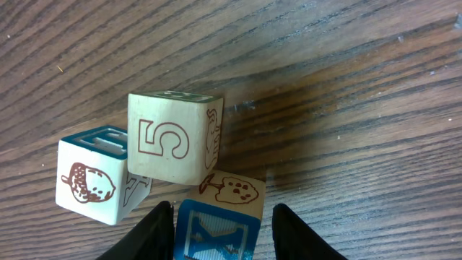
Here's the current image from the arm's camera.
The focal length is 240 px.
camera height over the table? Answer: 4.1 inches.
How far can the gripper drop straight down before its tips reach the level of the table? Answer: 0.8 inches.
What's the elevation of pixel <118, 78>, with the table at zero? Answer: 0.0 inches.
